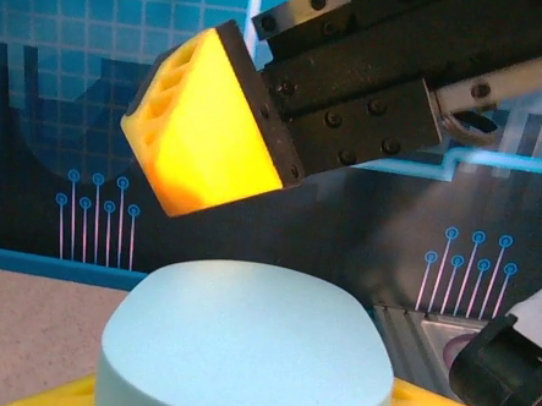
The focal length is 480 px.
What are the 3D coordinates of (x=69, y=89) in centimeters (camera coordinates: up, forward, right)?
(15.4, 63.3, -27.4)

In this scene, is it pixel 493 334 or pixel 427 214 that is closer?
pixel 493 334

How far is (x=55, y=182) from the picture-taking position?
0.673 metres

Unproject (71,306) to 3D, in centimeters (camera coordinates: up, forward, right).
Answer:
(-13.0, 57.6, -25.1)

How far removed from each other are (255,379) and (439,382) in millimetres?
561

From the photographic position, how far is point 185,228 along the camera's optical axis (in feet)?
2.245

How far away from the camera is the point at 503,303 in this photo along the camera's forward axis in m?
0.699

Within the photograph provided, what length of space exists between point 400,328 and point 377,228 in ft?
0.456

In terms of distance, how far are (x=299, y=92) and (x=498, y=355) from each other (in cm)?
28.9

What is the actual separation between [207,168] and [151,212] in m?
0.572

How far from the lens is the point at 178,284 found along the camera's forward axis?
7.5 centimetres

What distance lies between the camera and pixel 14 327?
51.6cm

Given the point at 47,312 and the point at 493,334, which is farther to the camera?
the point at 47,312

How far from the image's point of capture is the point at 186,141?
0.410 feet

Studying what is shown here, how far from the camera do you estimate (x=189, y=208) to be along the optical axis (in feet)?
0.401

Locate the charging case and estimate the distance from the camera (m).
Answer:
[247, 383], 0.052 m

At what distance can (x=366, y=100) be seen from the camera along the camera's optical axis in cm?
16.3

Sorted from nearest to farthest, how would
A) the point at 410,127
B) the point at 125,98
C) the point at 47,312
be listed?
1. the point at 410,127
2. the point at 47,312
3. the point at 125,98
